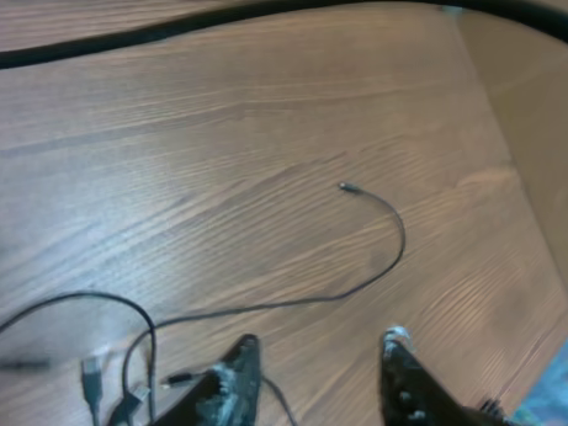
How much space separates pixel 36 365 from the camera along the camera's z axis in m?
0.38

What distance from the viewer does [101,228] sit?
43.3 centimetres

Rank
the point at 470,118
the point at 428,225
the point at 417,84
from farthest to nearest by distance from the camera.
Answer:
the point at 470,118 > the point at 417,84 > the point at 428,225

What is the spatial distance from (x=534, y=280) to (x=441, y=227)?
1.025 ft

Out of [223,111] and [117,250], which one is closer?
[117,250]

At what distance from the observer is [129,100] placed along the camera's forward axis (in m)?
0.48

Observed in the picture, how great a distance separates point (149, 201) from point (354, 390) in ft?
1.18

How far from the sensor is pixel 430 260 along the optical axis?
0.67 meters

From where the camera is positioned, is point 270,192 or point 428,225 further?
point 428,225

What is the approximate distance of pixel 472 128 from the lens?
33.08 inches

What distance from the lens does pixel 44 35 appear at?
451 millimetres

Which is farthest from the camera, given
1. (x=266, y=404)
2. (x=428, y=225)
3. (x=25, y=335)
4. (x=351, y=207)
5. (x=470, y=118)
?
(x=470, y=118)

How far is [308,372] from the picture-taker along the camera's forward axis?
50.9 centimetres

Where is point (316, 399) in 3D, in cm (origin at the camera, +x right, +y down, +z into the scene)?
(4.1, 23.7, 50.5)

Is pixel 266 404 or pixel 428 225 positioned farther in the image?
pixel 428 225

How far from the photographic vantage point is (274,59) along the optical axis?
0.60 metres

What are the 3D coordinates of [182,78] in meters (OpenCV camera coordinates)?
(-0.126, -0.170, 0.520)

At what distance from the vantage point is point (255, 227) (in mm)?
521

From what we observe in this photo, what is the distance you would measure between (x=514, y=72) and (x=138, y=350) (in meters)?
0.91

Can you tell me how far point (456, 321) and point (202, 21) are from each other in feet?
2.03

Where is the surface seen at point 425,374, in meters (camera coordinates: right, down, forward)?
(0.026, 0.029, 0.070)

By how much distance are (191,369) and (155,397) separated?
0.04m

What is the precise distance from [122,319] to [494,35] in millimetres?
930
